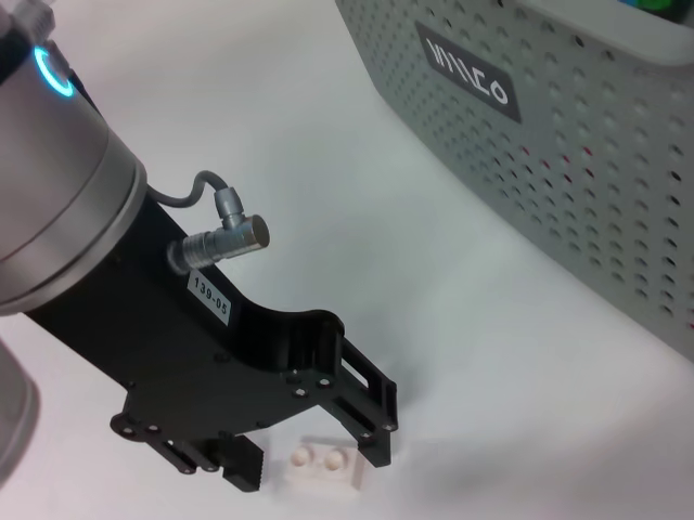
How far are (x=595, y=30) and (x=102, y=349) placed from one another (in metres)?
0.15

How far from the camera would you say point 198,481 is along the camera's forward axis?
30.1cm

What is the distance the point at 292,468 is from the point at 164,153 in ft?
0.83

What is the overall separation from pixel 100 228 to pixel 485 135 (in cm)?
15.8

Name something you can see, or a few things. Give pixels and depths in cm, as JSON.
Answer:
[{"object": "block", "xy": [322, 465], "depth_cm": 27.3}]

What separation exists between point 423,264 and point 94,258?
0.19 metres

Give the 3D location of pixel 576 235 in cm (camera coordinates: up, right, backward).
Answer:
(1.0, 8.3, -24.5)

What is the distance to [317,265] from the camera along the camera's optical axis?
34.4 centimetres

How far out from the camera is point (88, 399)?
1.158 feet

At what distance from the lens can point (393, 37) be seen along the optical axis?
279mm

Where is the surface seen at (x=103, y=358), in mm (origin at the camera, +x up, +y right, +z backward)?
(-26, -69, -183)

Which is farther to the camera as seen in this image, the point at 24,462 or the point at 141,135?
the point at 141,135

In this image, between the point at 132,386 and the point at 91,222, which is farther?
the point at 132,386

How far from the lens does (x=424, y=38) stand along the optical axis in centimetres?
24.5

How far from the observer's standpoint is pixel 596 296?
0.28 metres

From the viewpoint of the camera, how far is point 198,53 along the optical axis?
1.630 ft

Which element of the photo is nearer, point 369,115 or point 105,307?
point 105,307

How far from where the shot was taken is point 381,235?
0.34m
